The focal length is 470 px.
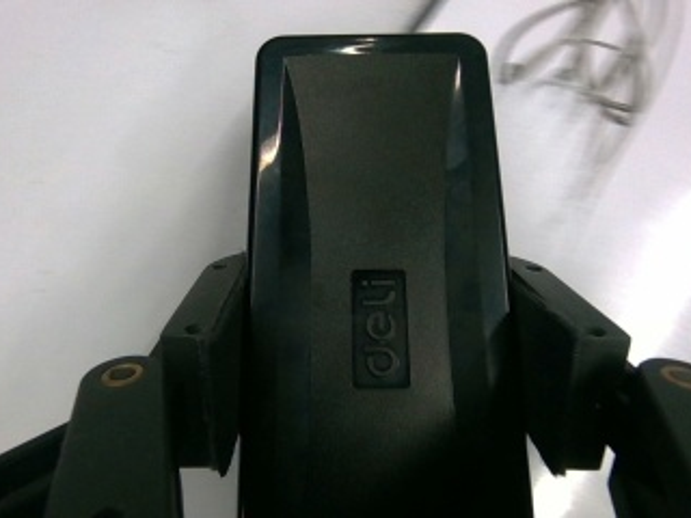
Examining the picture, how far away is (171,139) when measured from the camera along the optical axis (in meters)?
0.136

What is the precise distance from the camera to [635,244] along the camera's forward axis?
0.382ft

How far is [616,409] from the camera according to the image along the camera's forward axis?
0.065 metres

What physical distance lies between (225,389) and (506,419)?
4.3 centimetres

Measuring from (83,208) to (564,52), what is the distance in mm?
142

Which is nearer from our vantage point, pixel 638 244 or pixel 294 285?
pixel 294 285

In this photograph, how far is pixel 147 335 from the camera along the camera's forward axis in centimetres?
12.3

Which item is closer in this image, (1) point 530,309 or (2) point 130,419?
(2) point 130,419

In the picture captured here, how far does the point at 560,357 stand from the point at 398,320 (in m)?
0.024

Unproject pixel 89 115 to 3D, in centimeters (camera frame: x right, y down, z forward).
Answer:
(-7.8, -4.4, 14.0)

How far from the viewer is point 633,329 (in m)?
0.112

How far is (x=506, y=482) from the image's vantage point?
7.0 centimetres

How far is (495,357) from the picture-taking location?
0.074 meters

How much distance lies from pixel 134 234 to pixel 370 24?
92 mm

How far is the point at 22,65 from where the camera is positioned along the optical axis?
0.145 meters

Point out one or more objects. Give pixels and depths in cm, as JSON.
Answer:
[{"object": "scribble", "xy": [586, 55], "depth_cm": 12.9}, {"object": "eraser", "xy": [374, 268], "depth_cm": 7.8}]

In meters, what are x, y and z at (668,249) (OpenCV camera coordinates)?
(0.078, -0.002, 0.116)

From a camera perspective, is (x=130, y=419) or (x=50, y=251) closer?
(x=130, y=419)
